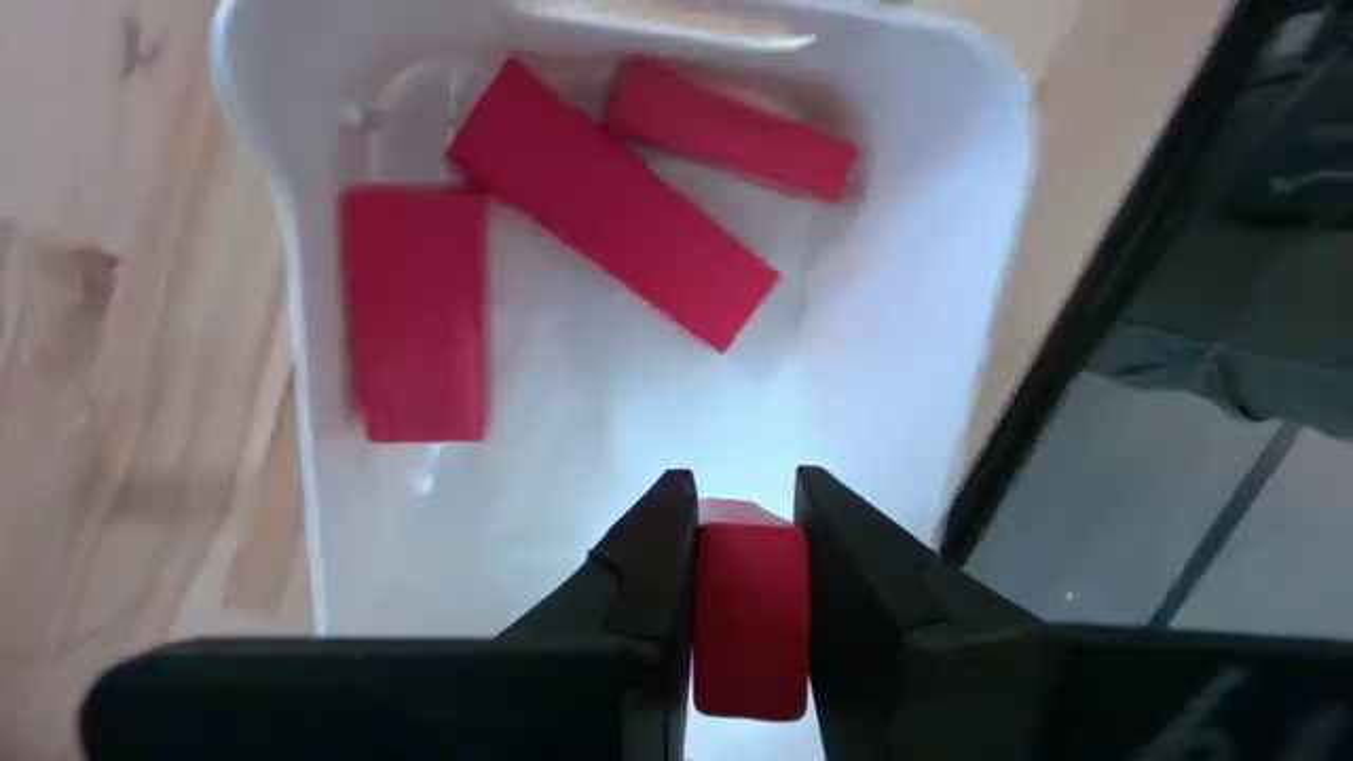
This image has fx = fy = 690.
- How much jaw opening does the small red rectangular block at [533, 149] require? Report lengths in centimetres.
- It's about 2.7cm across.
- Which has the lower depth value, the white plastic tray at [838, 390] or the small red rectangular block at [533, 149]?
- The small red rectangular block, by the look of it.
